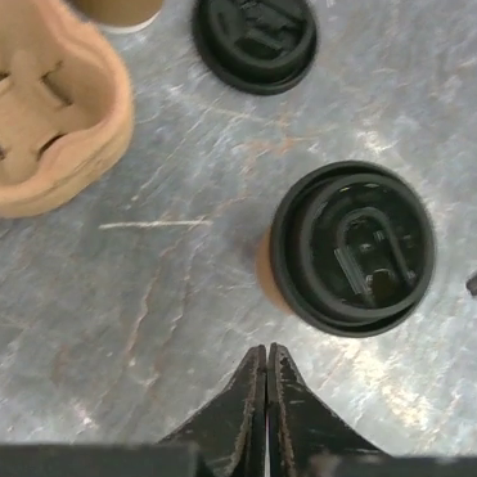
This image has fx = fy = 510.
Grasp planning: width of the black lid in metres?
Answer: around 0.083 m
